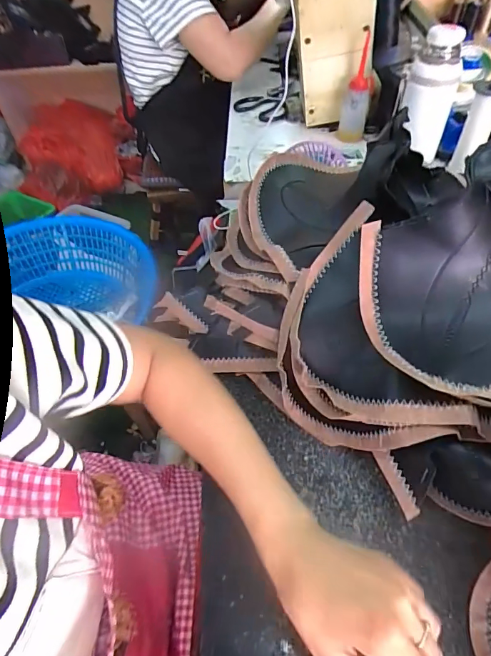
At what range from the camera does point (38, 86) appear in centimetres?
146.7

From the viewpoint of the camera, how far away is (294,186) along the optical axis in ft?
1.669

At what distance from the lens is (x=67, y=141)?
1.657m

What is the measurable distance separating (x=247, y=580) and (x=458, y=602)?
17.8 centimetres

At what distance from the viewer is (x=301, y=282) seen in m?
0.406

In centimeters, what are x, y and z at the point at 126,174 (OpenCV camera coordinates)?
(-51.9, -67.2, 177.1)

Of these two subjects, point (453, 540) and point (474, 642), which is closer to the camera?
point (474, 642)

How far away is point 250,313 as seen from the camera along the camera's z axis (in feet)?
1.437

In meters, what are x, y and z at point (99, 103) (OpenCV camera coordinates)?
(-0.559, -0.860, 1.554)

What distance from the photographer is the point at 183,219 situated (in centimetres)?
161.2

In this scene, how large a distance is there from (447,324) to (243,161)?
0.553 metres

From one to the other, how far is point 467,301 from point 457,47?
494 mm

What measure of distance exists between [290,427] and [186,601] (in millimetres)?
208

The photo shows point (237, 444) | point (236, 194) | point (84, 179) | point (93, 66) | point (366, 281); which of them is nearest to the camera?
point (237, 444)

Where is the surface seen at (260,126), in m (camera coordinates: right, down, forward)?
(0.032, -0.425, 0.855)

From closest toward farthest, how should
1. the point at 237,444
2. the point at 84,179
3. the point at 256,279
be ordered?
the point at 237,444
the point at 256,279
the point at 84,179

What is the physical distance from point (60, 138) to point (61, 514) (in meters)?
1.764

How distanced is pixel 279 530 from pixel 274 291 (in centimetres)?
22.6

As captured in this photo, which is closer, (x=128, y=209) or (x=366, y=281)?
(x=366, y=281)

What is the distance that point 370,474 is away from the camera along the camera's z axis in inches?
16.11

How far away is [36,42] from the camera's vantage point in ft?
4.373

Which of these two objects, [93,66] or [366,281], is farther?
[93,66]

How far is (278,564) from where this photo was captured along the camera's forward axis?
278 mm
